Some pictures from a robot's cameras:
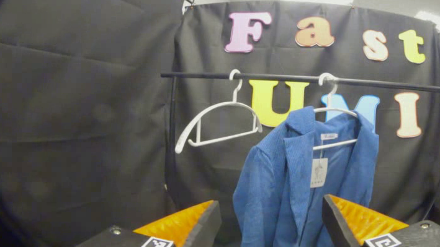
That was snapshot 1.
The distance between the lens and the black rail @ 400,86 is 12.9 in.
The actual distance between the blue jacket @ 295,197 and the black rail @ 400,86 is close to 15.6 in.
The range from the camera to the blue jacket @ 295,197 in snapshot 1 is 13.7 in.
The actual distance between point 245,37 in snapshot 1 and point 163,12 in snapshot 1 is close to 25.4 in.
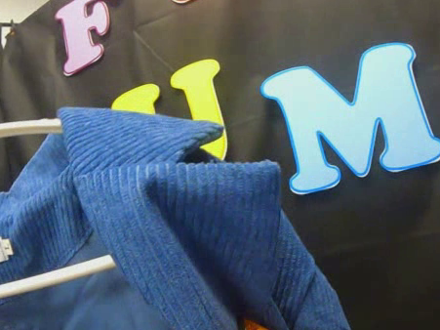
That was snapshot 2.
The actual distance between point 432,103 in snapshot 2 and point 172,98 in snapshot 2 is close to 24.3 in.
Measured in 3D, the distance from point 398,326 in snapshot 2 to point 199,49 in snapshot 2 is 36.0 in.
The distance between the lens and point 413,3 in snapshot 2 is 21.3 in.
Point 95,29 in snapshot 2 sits 33.3 in from the camera.
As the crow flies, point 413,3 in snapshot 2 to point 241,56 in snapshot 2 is 18.1 in.
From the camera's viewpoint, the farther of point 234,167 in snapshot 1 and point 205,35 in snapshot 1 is point 205,35 in snapshot 1.
